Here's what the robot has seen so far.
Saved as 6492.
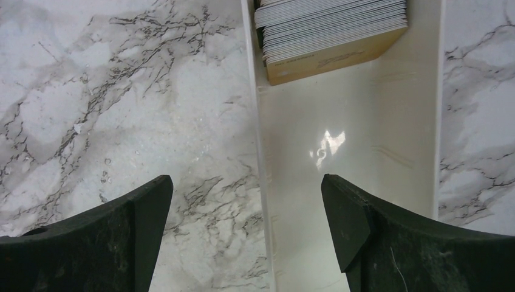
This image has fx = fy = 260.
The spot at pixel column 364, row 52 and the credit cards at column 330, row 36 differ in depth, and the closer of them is the credit cards at column 330, row 36.
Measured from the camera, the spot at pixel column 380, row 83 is 20.6 centimeters away.
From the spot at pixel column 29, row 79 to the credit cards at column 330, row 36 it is 24.3 centimeters.
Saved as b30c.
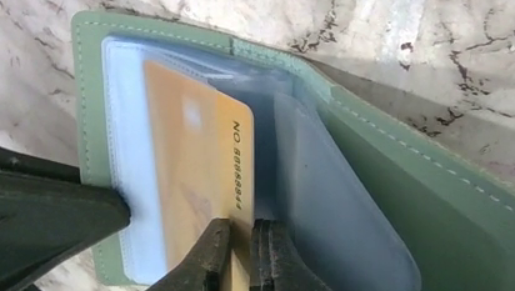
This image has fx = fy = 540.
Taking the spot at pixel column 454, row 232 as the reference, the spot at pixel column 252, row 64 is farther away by 3.1 centimeters.
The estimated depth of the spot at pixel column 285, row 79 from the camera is 13.3 centimeters.
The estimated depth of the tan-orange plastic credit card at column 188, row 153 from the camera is 15.1 centimeters.
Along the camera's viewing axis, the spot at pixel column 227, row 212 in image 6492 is 23.6 centimeters out.
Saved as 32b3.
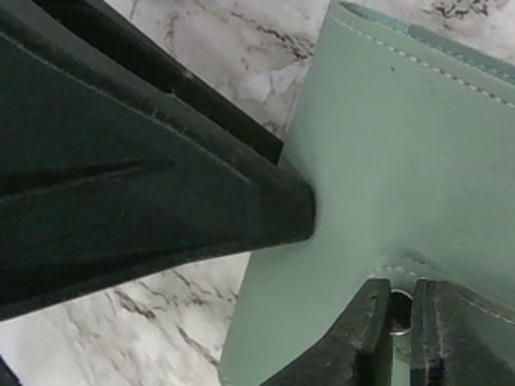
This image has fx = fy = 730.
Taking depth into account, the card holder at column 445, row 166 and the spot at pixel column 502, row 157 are 1.3 centimeters apart.
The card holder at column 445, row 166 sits 14.6 centimeters from the camera.
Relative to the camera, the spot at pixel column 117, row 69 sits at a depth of 15.2 centimeters.
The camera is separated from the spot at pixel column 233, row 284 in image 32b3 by 21.5 centimeters.
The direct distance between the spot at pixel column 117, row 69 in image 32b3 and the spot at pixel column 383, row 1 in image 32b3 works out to 6.4 centimeters.
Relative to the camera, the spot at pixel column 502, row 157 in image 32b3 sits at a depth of 13.7 centimeters.
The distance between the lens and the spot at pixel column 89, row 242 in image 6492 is 7.5 centimeters.
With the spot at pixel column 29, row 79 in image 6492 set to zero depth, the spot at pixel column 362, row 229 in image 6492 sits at -12.2 centimeters.
